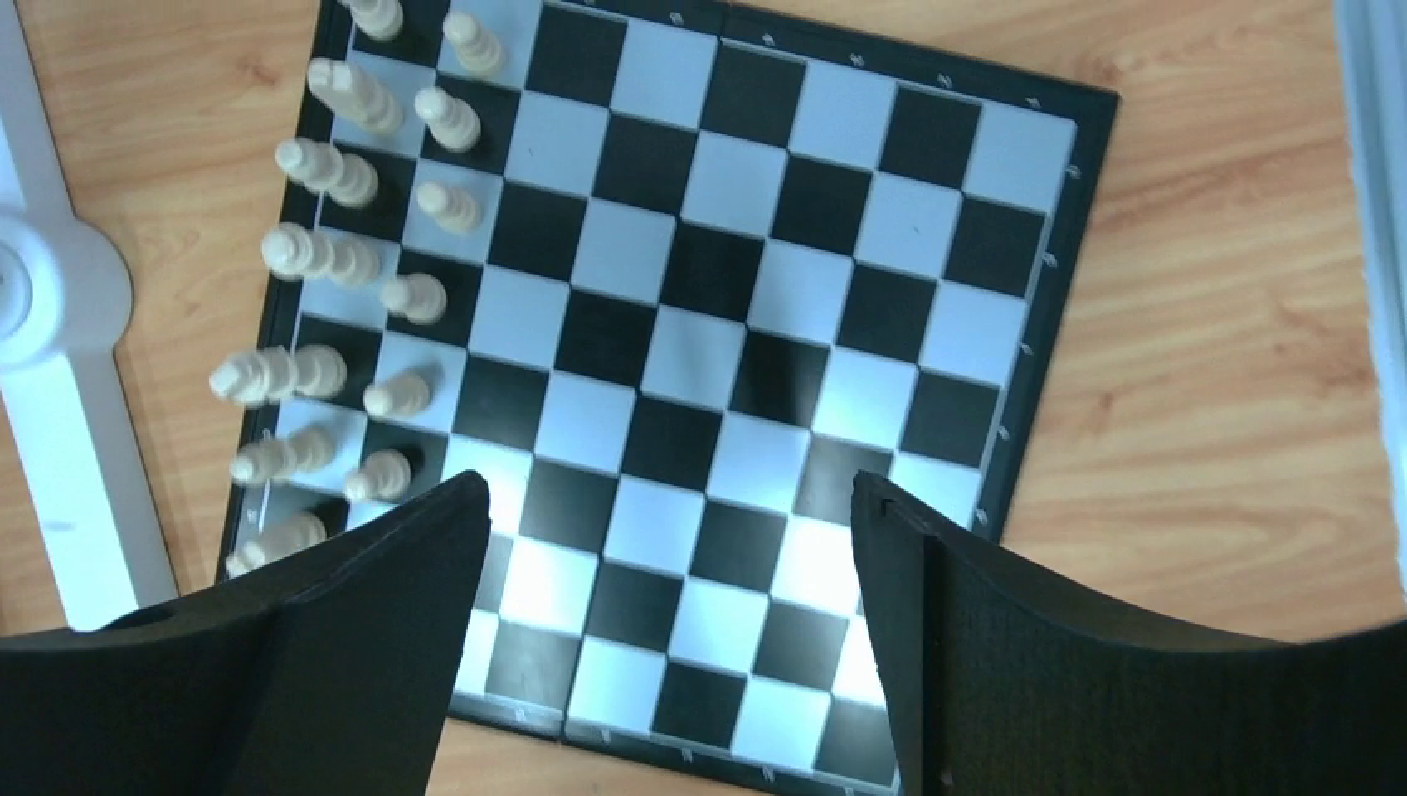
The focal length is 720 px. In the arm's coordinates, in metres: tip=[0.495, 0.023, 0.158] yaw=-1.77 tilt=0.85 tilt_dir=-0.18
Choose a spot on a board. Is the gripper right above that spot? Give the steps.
Board: pixel (759, 272)
Where the gripper would land: (690, 442)
Offset right in the picture: about 0.025 m
Offset up in the picture: about 0.060 m
Picture right, in the arm's axes = (cos(yaw), sin(yaw)) = (cos(-1.77), sin(-1.77)) = (-0.198, -0.980)
Picture up, in the arm's axes = (-sin(yaw), cos(yaw)) = (0.980, -0.198)
Move = offset right * picture right + offset up * picture up = 0.025 * (-0.198, -0.980) + 0.060 * (0.980, -0.198) = (0.054, -0.036) m
New position = tip + move = (0.495, 0.023) + (0.054, -0.036) = (0.549, -0.013) m
Length of the move = sqrt(0.054^2 + (-0.036)^2) = 0.065 m
Lined up (within 0.02 m)? 0.065 >= 0.02, so no
